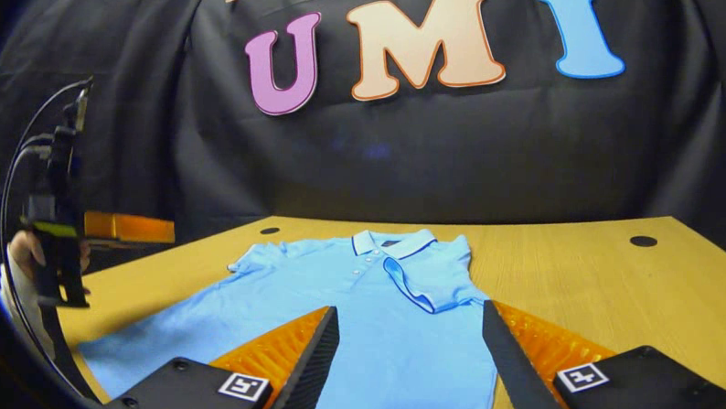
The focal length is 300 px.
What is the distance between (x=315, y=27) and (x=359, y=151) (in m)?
0.411

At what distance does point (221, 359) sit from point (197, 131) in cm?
102.5

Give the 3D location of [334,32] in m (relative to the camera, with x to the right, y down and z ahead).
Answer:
(-0.095, -0.501, 0.639)

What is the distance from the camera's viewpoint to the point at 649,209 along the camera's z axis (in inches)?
17.17

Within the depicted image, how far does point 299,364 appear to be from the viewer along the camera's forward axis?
9.4 cm

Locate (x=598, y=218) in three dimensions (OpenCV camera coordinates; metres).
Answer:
(0.528, 0.048, 0.506)

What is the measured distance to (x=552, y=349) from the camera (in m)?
0.083

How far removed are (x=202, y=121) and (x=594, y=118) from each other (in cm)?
114.8

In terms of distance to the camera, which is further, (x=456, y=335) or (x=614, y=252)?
(x=614, y=252)

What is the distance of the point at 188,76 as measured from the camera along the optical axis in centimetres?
86.3

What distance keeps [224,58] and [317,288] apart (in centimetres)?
87.7

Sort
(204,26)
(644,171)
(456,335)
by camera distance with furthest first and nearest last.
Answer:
1. (204,26)
2. (644,171)
3. (456,335)

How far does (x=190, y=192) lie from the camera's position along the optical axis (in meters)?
0.949

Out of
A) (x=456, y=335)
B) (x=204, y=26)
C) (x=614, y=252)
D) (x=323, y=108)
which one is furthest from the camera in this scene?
(x=204, y=26)

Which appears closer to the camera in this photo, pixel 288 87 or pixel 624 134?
pixel 624 134

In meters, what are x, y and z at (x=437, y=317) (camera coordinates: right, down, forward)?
(0.085, 0.157, 0.323)

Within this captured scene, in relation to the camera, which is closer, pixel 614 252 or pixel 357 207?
pixel 614 252

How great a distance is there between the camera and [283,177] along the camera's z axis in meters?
0.829

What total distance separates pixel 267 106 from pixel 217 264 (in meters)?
0.510

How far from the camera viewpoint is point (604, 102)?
424mm

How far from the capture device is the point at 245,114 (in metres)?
0.818

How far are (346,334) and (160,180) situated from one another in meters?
0.936

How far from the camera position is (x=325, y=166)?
76.4 centimetres
